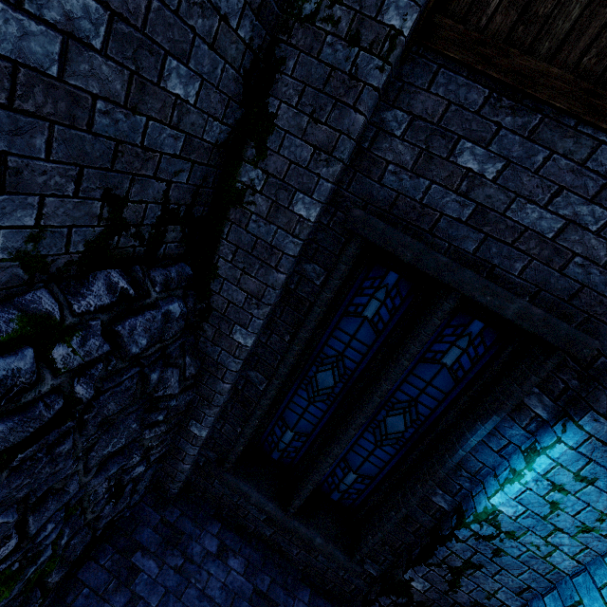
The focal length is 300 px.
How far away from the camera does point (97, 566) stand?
341 cm

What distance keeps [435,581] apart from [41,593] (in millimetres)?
4011

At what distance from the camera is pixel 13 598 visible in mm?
2432

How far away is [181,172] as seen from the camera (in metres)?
2.52

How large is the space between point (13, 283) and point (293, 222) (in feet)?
6.54

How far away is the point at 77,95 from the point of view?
155 centimetres

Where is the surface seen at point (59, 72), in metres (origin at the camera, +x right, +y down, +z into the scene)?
(-1.16, -1.09, 1.44)

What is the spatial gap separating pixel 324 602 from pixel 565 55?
6368mm

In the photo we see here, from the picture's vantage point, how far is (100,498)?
3.18 metres

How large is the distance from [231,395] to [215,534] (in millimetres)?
2094

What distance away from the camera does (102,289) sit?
7.52 ft

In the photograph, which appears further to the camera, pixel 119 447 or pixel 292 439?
pixel 292 439

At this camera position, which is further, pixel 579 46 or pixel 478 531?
pixel 478 531

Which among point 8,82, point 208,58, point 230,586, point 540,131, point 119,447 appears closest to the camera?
point 8,82

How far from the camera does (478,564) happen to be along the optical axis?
124 inches

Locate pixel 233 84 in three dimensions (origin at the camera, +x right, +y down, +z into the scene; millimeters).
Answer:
(-576, -1808, 2510)

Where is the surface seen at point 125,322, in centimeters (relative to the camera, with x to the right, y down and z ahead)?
(-143, 16, 245)

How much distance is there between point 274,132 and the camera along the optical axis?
2.62m

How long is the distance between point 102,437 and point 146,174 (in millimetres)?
2309

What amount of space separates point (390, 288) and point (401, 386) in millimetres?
1183

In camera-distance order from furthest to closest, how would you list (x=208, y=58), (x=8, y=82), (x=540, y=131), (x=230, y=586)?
(x=230, y=586)
(x=540, y=131)
(x=208, y=58)
(x=8, y=82)

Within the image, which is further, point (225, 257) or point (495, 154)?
point (225, 257)

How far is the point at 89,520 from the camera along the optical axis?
318 centimetres
